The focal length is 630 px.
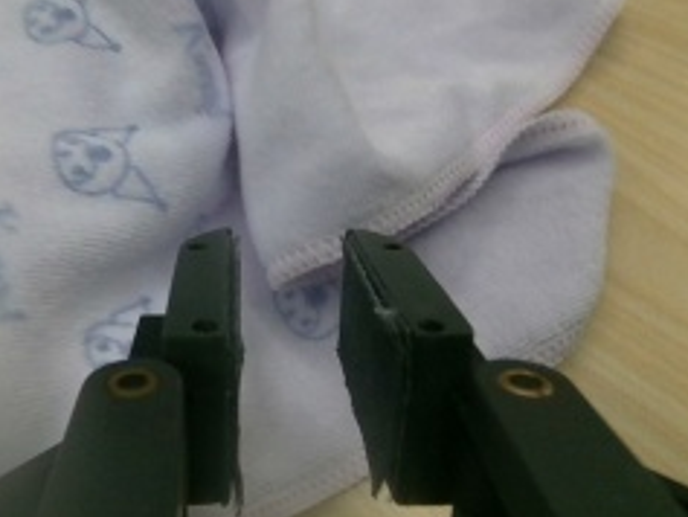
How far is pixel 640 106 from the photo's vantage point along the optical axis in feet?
0.704

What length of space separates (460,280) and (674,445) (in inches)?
2.37

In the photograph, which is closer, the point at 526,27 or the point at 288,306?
the point at 288,306

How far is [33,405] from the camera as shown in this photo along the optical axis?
12.5cm

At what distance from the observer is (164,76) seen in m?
0.166

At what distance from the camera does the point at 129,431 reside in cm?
5.8

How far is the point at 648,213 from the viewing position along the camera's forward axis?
194 mm

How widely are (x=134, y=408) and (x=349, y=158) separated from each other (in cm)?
10.7

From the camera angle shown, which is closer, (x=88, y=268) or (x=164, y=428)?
(x=164, y=428)

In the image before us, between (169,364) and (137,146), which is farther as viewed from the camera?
(137,146)

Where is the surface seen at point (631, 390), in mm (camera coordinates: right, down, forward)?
(68, 32, 166)

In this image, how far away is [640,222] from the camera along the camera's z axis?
192 mm

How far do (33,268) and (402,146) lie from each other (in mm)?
99

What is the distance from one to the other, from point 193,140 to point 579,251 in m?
0.107

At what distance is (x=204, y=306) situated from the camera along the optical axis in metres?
0.079

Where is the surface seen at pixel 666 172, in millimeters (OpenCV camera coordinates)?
(92, -25, 202)

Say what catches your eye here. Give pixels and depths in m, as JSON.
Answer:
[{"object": "cloth", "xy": [100, 71], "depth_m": 0.163}]

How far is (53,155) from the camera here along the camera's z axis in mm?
148
